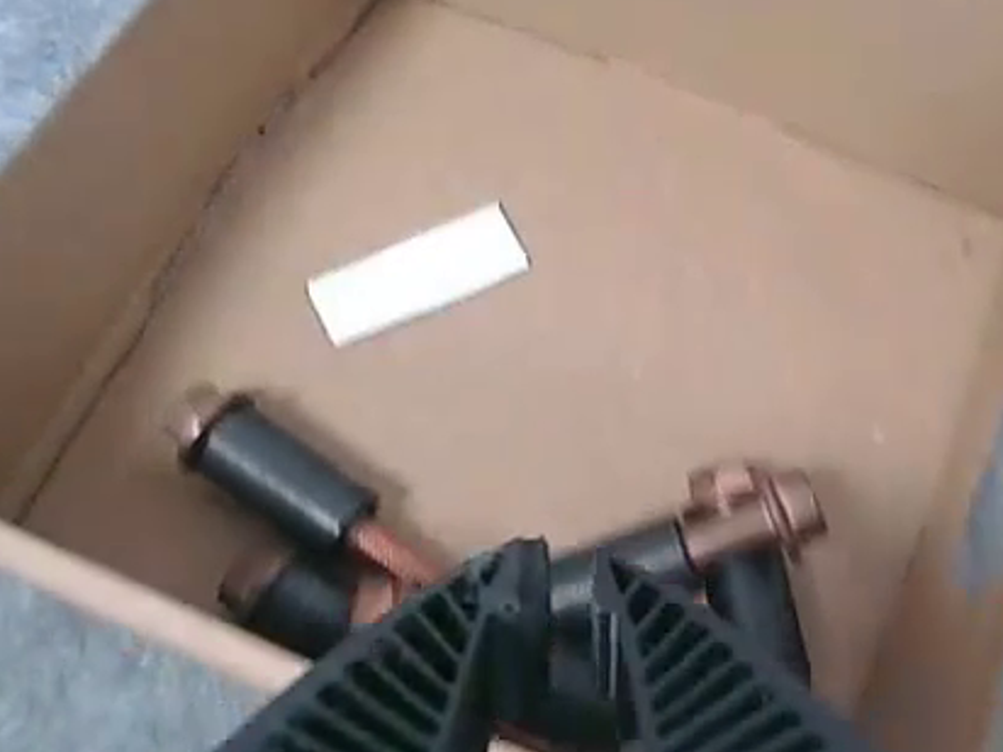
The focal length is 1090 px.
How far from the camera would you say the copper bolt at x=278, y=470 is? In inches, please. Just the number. 9.0
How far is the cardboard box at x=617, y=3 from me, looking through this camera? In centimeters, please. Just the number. 28.3
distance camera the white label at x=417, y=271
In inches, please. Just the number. 10.5
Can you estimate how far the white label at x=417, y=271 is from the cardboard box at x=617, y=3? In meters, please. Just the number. 0.087
